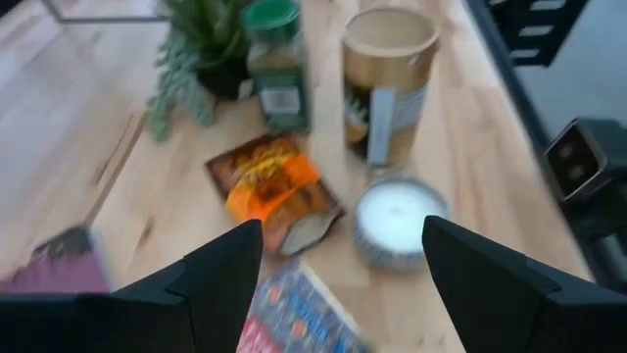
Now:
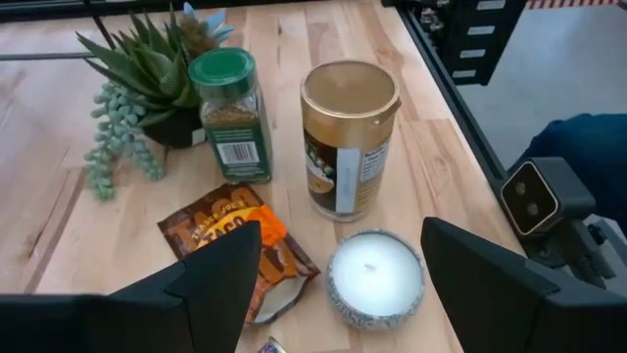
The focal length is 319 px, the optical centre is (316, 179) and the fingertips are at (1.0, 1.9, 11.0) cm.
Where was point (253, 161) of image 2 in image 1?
[294, 109]
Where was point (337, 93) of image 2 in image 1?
[377, 36]
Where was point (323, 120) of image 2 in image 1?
[360, 62]
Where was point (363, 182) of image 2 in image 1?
[397, 131]
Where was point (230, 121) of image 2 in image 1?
[276, 66]
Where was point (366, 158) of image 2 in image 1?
[401, 103]
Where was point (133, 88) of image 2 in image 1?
[191, 35]
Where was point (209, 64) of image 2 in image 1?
[259, 8]
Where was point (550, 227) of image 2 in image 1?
[595, 191]
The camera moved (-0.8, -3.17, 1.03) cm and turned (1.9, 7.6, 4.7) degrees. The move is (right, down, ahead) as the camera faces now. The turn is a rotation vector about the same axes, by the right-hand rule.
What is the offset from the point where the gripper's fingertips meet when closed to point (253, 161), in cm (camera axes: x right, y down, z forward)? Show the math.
Same point in image 1: (294, 109)
Lens distortion: small
With the camera's turn undone = (294, 109) rotated by (-1.9, -7.6, -4.7) degrees = (246, 123)
Parallax in y = 123 - 161 = -38 px
Pixels from centre = 123 - 179 = -56 px
Depth = (focal length · move down - pixels from centre · move ahead) / parallax = (319 · (-3.17) - (-56) · 1.03) / (-38) = (-1011.23 - (-57.68)) / (-38) = -953.55 / (-38) = 25.1 cm
Right of the camera = (x - centre x) · depth / focal length = (253 - 316) · 25.1 / 319 = -5.0 cm
Down from the camera = (y - centre y) · depth / focal length = (161 - 179) · 25.1 / 319 = -1.4 cm
Offset = (right, down, depth) - fingertips = (-5.0, -1.4, 25.1) - (1.0, 1.9, 11.0) = (-6.0, -3.3, 14.1) cm
Between the fingers? no
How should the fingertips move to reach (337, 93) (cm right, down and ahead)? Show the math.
Same point in image 1: (377, 36)
Lens distortion: small
With the camera's turn undone = (377, 36) rotated by (-1.9, -7.6, -4.7) degrees = (322, 48)
Parallax in y = 48 - 93 = -45 px
Pixels from centre = 48 - 179 = -131 px
Depth = (focal length · move down - pixels from centre · move ahead) / parallax = (319 · (-3.17) - (-131) · 1.03) / (-45) = (-1011.23 - (-134.93)) / (-45) = -876.3 / (-45) = 19.5 cm
Right of the camera = (x - centre x) · depth / focal length = (337 - 316) · 19.5 / 319 = 1.3 cm
Down from the camera = (y - centre y) · depth / focal length = (93 - 179) · 19.5 / 319 = -5.3 cm
Offset = (right, down, depth) - fingertips = (1.3, -5.3, 19.5) - (1.0, 1.9, 11.0) = (0.3, -7.2, 8.5) cm
Between the fingers? no
